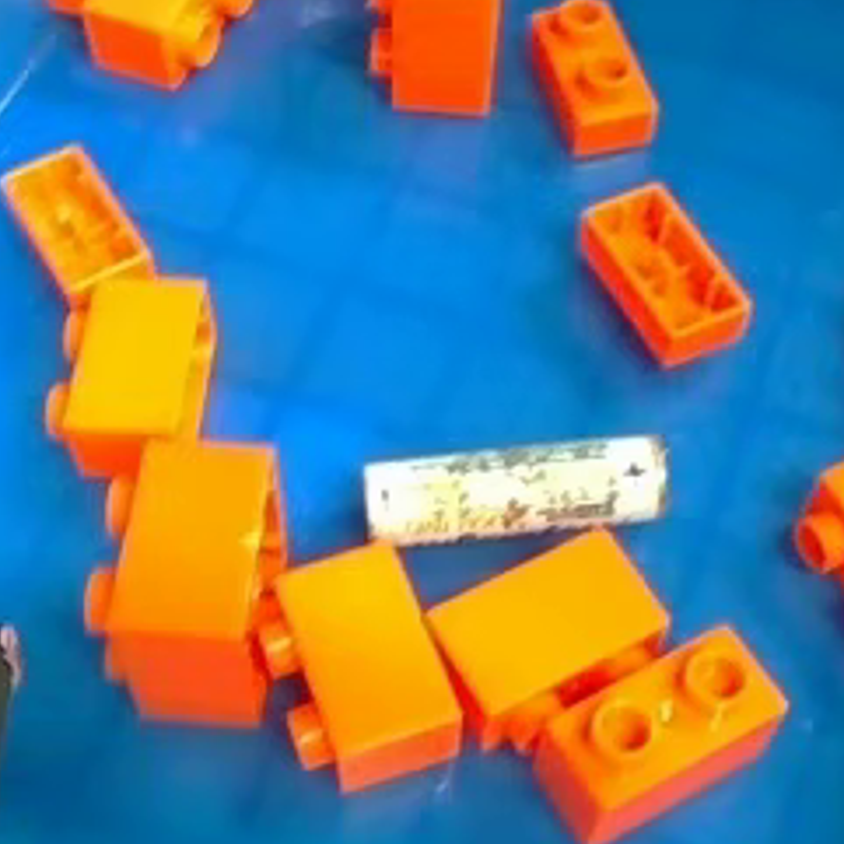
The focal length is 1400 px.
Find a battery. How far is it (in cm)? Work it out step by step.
Location: (579, 481)
Edges: (365, 506), (668, 474)
Apparent size = √((668 - 365)² + (506 - 474)²) = 305 px
Physical size ≈ 4.5 cm
Distance from the camera = focal length × physical size / apparent size = 1400 × 4.5 / 305 = 20.7 cm
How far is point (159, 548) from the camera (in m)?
0.187
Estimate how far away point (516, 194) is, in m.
0.250
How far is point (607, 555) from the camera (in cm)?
20.0
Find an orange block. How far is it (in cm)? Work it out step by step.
Location: (344, 628)
Edges: (321, 562), (392, 775)
Apparent size = √((392 - 321)² + (775 - 562)²) = 225 px
Physical size ≈ 3.2 cm
Distance from the camera = focal length × physical size / apparent size = 1400 × 3.2 / 225 = 19.9 cm
